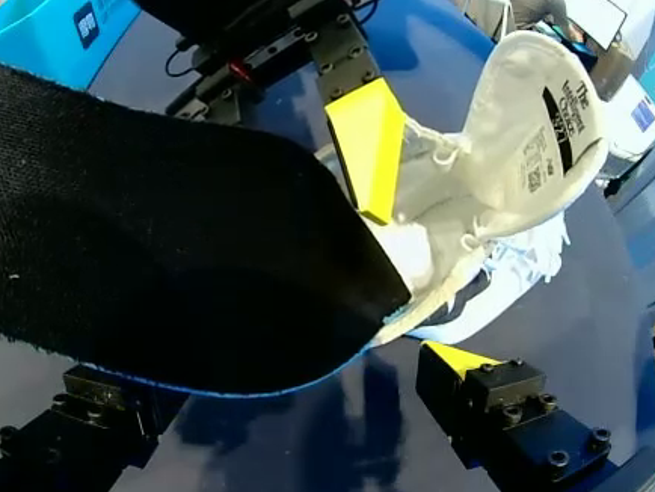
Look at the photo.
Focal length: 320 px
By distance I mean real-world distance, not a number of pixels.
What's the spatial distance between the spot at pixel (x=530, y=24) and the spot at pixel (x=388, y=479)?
212.7 centimeters.
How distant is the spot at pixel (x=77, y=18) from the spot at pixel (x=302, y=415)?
46.0 centimeters.
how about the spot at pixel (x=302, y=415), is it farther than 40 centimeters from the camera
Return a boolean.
False
